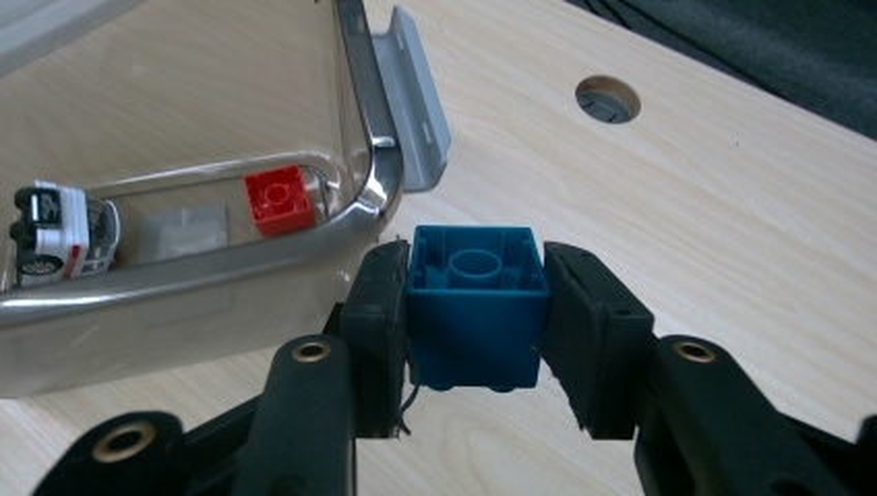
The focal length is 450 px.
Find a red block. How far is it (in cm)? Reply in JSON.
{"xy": [280, 201], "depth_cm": 26.5}
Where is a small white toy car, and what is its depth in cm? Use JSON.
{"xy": [50, 230], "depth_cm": 20.7}
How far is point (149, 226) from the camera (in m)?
0.27
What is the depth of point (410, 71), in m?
0.19
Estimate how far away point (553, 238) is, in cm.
28.1
